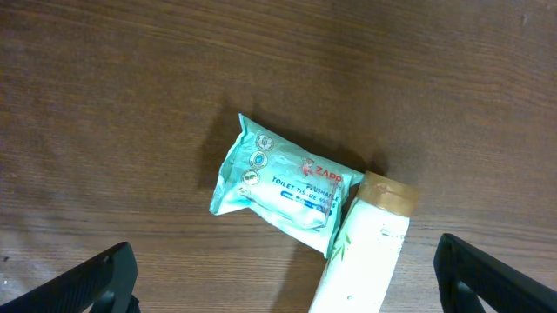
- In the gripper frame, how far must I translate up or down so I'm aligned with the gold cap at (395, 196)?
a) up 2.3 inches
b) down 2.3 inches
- b
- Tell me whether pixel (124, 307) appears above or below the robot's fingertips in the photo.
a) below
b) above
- a
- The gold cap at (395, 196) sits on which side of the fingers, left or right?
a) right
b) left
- a
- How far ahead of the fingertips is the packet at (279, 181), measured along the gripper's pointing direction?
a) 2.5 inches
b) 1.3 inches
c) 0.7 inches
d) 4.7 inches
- d
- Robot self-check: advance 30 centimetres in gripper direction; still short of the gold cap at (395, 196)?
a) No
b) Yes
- a
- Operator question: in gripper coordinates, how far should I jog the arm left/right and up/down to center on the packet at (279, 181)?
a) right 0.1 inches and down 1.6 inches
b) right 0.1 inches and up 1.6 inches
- a
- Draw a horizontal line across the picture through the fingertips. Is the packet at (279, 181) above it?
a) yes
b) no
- a
